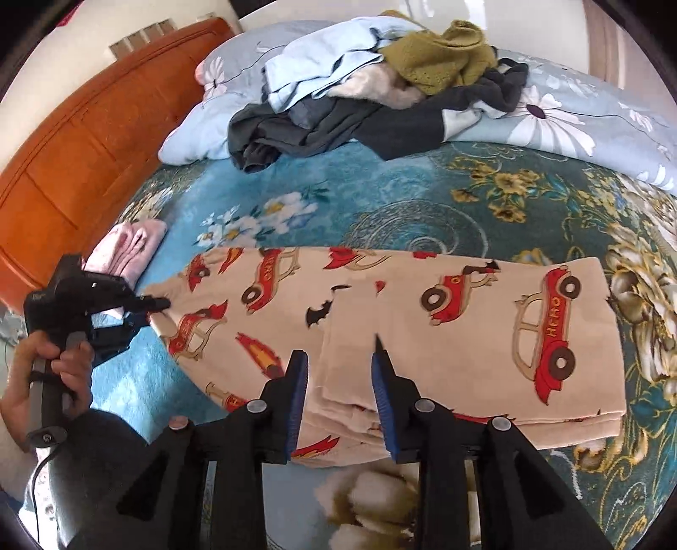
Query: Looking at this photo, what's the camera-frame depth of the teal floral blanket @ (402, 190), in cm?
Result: Approximately 28.6 cm
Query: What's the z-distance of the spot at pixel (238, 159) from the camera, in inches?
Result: Approximately 17.2 in
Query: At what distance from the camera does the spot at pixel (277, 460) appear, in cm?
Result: Approximately 6.3 cm
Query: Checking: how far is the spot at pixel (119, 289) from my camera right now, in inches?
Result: Approximately 7.7 in
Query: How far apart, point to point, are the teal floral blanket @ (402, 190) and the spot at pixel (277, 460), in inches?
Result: Approximately 11.6 in
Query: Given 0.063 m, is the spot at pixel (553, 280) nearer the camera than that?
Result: No
